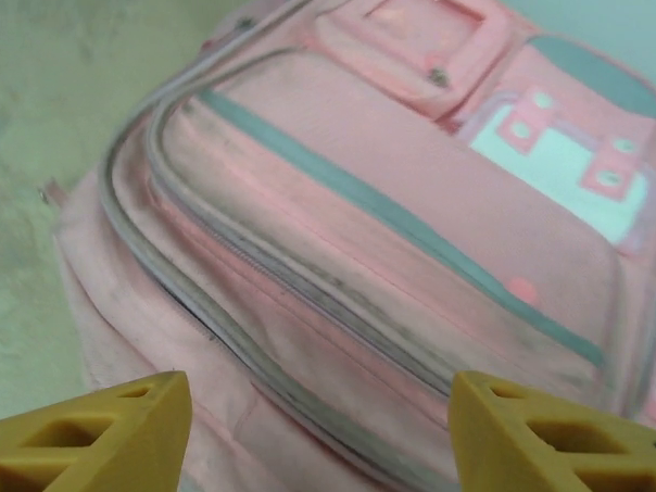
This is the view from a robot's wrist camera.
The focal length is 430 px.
(1) Find the depth of the surface at (399,32).
Solution: 30.5 centimeters, roughly.
(2) Find the depth of the surface at (36,82).
Solution: 30.7 centimeters, roughly.
(3) Find the depth of the surface at (639,235).
Solution: 24.8 centimeters, roughly.
(4) Find the depth of the surface at (567,413).
Solution: 7.4 centimeters, roughly.
(5) Find the depth of the surface at (165,483).
Solution: 8.2 centimeters, roughly.
(6) Find the depth of the surface at (570,418).
Solution: 7.3 centimeters, roughly.
